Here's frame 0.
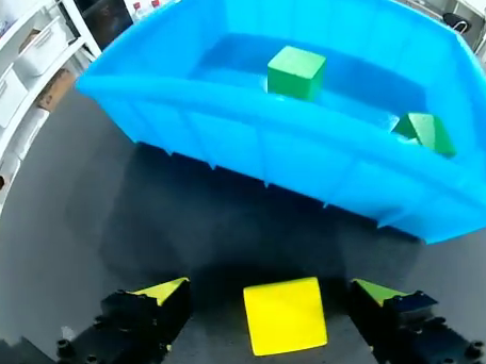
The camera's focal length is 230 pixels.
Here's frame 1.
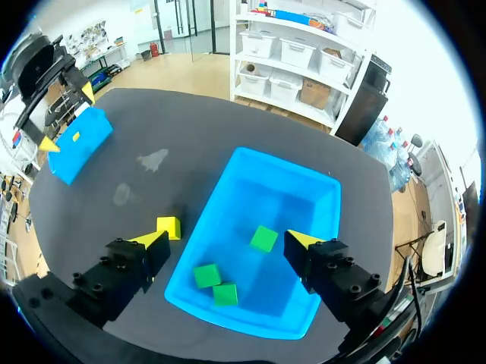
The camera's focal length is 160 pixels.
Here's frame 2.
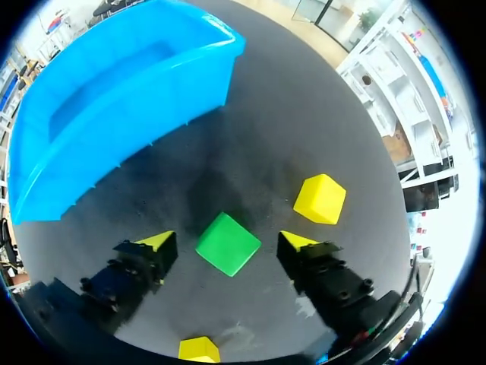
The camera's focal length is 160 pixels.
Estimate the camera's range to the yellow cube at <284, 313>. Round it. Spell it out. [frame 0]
Seven centimetres.
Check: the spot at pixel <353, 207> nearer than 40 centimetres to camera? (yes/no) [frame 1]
Yes.
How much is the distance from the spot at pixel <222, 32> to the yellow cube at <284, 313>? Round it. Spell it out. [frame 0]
Twenty-four centimetres.
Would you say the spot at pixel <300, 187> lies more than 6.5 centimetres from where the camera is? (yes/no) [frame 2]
Yes.
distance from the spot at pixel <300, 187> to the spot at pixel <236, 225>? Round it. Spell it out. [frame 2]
Seven centimetres.
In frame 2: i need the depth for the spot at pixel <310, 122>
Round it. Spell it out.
Fourteen centimetres.
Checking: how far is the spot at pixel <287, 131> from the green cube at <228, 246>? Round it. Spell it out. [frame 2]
Eleven centimetres.
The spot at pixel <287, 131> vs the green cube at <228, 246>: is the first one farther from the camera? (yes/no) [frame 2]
Yes.
